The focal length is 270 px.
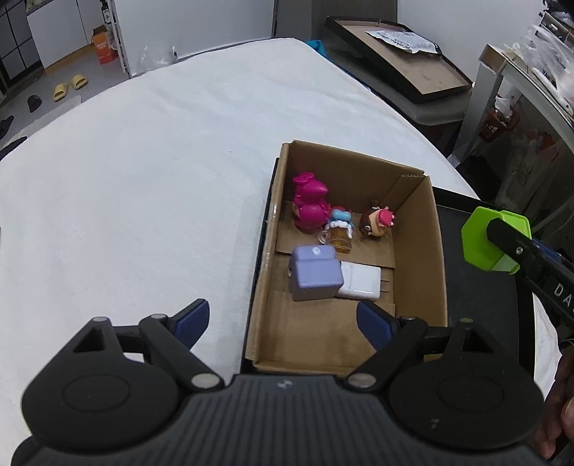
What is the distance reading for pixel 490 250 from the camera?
0.156 meters

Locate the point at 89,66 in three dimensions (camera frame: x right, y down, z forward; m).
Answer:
(-1.427, -1.272, 1.248)

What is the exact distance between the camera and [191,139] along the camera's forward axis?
36.0 centimetres

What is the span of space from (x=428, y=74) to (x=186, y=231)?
2.455 feet

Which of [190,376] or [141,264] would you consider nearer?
[190,376]

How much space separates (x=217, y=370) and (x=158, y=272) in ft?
0.399

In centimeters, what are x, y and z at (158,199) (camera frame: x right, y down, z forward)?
(-15.8, -5.0, 31.0)

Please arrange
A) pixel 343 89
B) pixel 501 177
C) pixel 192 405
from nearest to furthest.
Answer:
pixel 192 405 → pixel 343 89 → pixel 501 177

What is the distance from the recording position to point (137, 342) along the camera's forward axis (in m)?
0.086

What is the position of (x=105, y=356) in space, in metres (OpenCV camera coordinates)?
(-0.052, 0.034, 0.060)

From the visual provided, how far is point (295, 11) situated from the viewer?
1037 millimetres

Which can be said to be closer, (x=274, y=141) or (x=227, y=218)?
(x=227, y=218)

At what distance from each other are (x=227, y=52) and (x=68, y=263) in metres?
0.540

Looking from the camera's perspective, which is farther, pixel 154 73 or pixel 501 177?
pixel 501 177

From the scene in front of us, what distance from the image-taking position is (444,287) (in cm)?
18.9

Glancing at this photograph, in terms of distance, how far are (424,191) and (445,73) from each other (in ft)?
2.320

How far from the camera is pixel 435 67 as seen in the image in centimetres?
60.4

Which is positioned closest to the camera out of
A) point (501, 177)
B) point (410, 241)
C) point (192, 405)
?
point (192, 405)

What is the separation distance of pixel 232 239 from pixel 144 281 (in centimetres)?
11.1

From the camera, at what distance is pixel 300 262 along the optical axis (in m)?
0.236

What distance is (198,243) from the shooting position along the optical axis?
288 mm

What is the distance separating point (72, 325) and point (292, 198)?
0.997 ft

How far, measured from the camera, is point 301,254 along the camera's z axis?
0.787 ft
